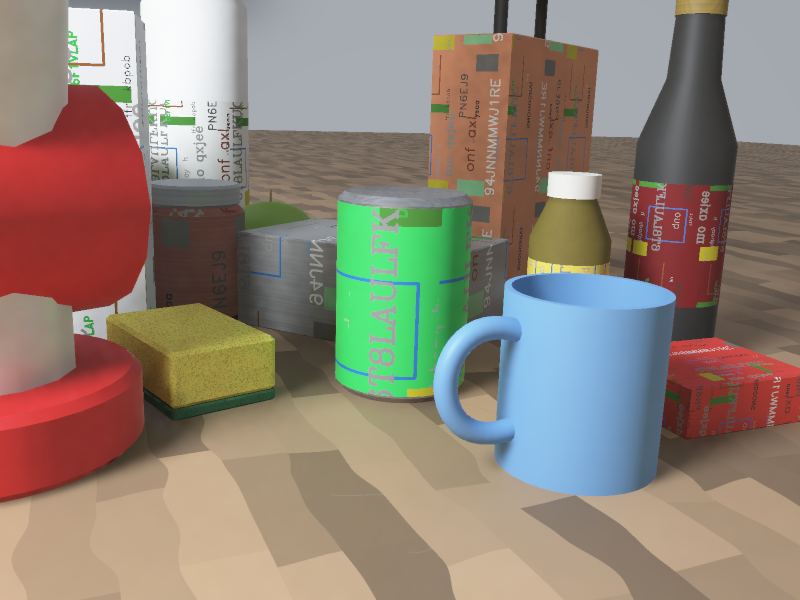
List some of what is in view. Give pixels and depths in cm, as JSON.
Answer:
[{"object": "can", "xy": [399, 287], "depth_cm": 41.7}, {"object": "box", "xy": [727, 389], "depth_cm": 40.1}]

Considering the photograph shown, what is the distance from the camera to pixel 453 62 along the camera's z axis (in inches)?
23.61

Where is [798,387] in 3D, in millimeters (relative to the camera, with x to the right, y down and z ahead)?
(206, 45, 420)

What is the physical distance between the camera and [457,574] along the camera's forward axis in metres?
0.277

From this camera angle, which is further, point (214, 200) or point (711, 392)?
point (214, 200)

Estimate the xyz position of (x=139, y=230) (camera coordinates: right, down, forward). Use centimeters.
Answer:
(-11.3, -3.0, 35.2)

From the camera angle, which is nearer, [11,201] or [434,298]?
[11,201]

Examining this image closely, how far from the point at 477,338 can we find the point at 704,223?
0.229 m

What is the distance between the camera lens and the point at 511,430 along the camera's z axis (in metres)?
0.348

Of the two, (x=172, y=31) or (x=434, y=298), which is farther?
(x=172, y=31)

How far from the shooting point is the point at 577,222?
45.0 cm

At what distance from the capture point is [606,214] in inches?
50.99

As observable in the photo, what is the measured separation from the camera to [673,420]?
40.5 cm

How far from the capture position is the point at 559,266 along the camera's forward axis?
17.83 inches

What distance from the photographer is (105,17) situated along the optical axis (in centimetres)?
44.6

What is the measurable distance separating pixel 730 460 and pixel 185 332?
0.913 feet

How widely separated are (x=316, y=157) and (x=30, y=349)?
2209 mm

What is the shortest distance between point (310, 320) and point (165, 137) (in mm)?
235
